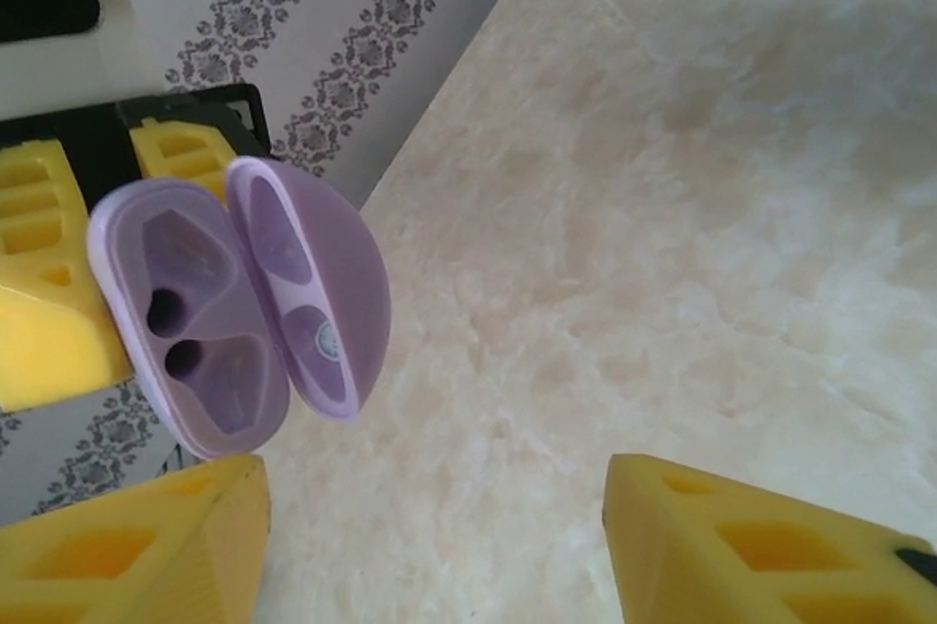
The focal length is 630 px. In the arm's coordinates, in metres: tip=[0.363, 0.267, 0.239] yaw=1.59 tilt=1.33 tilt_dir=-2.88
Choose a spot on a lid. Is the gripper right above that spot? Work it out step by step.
Lid: at (313, 283)
Where the gripper would land: below the picture
Error right in the picture ≈ -0.002 m
Error up in the picture ≈ 0.026 m
Picture right, in the arm's axes = (cos(yaw), sin(yaw)) = (cos(1.59), sin(1.59)) = (-0.019, 1.000)
Picture up, in the arm's axes = (-sin(yaw), cos(yaw)) = (-1.000, -0.019)
Move = error right * picture right + error up * picture up = -0.002 * (-0.019, 1.000) + 0.026 * (-1.000, -0.019) = (-0.026, -0.002) m
New position = tip + move = (0.363, 0.267) + (-0.026, -0.002) = (0.337, 0.265) m
Distance to move = sqrt((-0.026)^2 + (-0.002)^2) = 0.026 m
Lined up (within 0.02 m)? 0.026 >= 0.02, so no
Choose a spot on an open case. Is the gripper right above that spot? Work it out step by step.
Open case: at (194, 324)
Where the gripper would land: below the picture
Error right in the picture ≈ -0.019 m
Error up in the picture ≈ 0.021 m
Picture right, in the arm's axes = (cos(yaw), sin(yaw)) = (cos(1.59), sin(1.59)) = (-0.019, 1.000)
Picture up, in the arm's axes = (-sin(yaw), cos(yaw)) = (-1.000, -0.019)
Move = error right * picture right + error up * picture up = -0.019 * (-0.019, 1.000) + 0.021 * (-1.000, -0.019) = (-0.021, -0.019) m
New position = tip + move = (0.363, 0.267) + (-0.021, -0.019) = (0.342, 0.248) m
Distance to move = sqrt((-0.021)^2 + (-0.019)^2) = 0.028 m
Lined up (within 0.02 m)? 0.028 >= 0.02, so no
